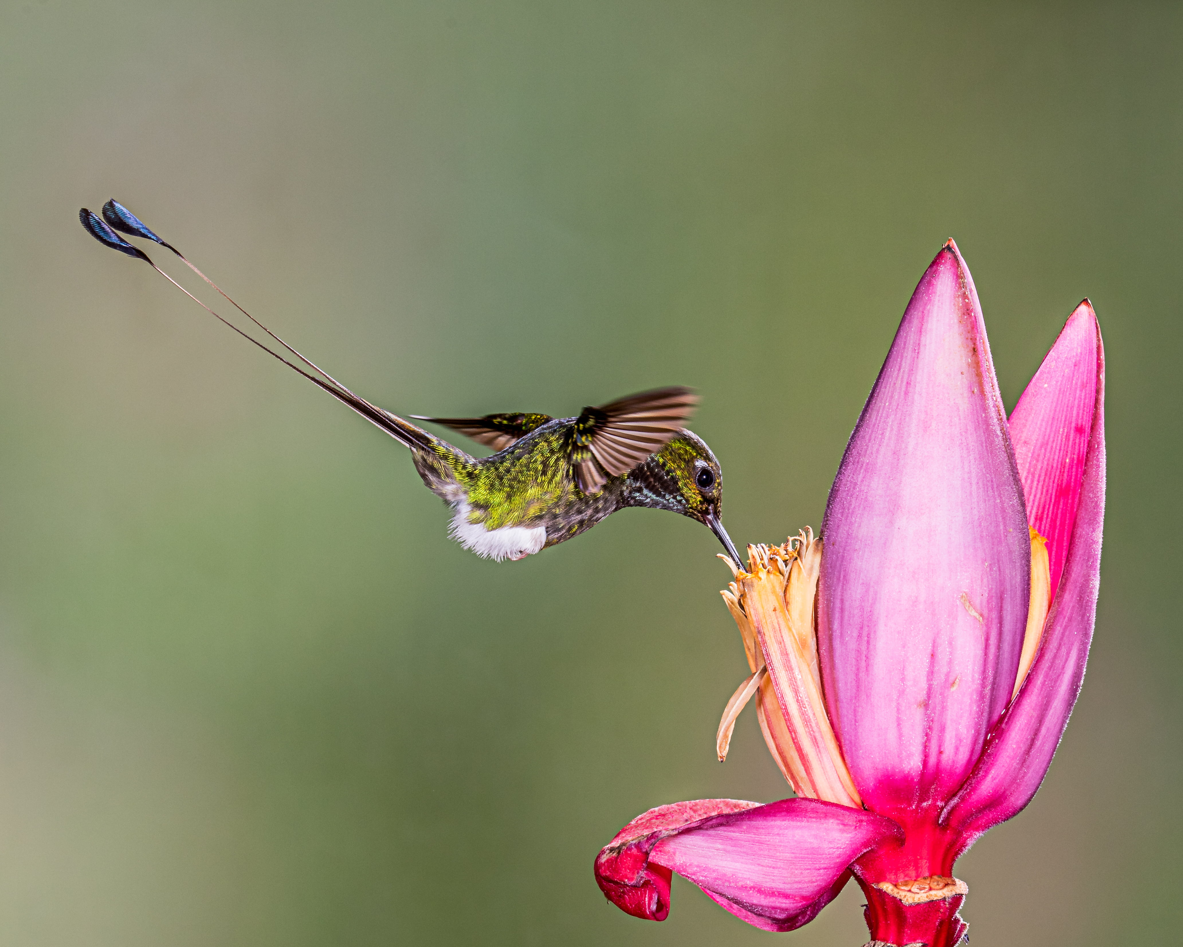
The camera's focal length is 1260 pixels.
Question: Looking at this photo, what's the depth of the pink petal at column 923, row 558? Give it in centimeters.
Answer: 21.5 cm.

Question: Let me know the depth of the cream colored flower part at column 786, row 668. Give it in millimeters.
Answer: 238 mm.

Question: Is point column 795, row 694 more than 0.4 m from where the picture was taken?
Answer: Nope.

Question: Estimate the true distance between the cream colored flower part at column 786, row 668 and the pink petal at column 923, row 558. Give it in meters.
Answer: 0.037 m.

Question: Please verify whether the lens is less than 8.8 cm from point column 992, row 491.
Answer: Nope.

